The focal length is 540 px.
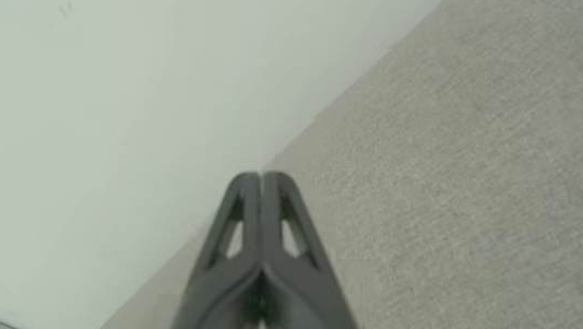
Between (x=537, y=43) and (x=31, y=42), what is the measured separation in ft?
1.90

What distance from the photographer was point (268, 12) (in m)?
0.61

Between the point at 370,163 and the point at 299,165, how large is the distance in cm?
10.7

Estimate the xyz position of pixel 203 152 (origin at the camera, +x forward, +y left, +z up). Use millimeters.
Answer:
(734, 122, 17)

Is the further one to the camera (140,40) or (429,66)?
(140,40)

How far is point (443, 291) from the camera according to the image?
25.0 centimetres

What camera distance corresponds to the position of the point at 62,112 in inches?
27.68

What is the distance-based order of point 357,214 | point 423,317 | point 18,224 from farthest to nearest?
point 18,224 → point 357,214 → point 423,317

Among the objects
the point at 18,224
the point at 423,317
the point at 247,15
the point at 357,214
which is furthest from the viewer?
the point at 18,224

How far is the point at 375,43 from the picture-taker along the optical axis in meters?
0.63

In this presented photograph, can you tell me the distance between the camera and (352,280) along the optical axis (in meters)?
0.30

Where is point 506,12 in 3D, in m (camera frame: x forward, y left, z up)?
(0.338, -0.132, 0.094)

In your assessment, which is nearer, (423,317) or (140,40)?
(423,317)

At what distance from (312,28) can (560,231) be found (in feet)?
1.48

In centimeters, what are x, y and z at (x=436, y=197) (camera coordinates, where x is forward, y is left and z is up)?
(28.8, -7.6, -1.7)

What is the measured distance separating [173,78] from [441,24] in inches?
14.50

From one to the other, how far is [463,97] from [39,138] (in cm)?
61.4

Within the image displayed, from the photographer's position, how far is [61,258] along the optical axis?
88.0 cm

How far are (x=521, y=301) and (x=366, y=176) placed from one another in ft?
0.49

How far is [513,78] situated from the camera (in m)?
0.29

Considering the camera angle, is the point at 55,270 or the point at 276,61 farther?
the point at 55,270

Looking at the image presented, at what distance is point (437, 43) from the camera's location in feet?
1.29

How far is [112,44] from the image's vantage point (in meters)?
0.64
